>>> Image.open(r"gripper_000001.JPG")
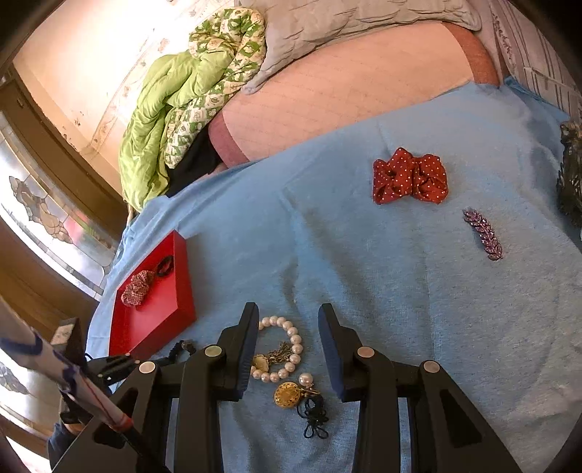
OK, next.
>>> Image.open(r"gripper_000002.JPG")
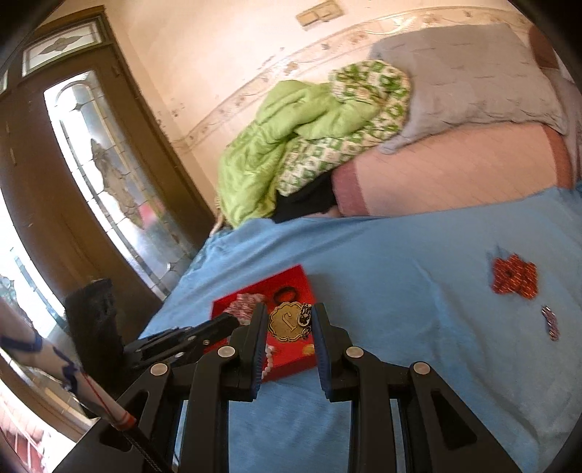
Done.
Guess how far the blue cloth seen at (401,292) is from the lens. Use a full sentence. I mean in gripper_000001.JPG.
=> The z-distance from the camera to the blue cloth seen at (401,292) is 0.170 meters.
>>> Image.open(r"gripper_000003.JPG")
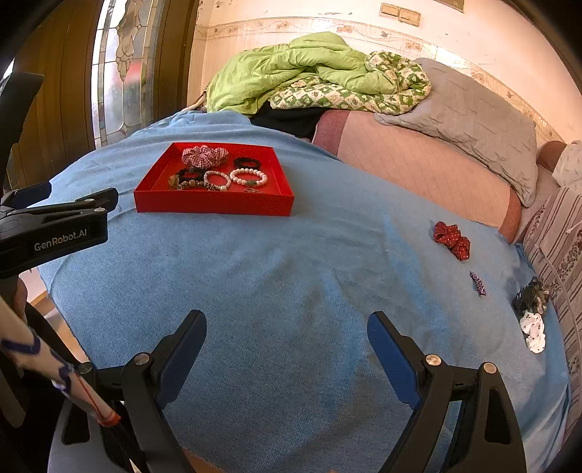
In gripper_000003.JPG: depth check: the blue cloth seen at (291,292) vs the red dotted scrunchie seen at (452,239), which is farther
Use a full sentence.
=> Of the blue cloth seen at (291,292) and the red dotted scrunchie seen at (452,239), the more remote from the camera is the red dotted scrunchie.
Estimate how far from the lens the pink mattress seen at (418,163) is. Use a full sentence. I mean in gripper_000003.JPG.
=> The picture puts the pink mattress seen at (418,163) at a depth of 0.556 meters.
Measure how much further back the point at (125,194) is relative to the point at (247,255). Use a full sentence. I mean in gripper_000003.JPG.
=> From the camera, the point at (125,194) is more distant than the point at (247,255) by 0.045 meters.
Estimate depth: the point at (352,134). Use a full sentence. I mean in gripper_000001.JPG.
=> From where the picture was taken, the point at (352,134) is about 0.376 meters away.
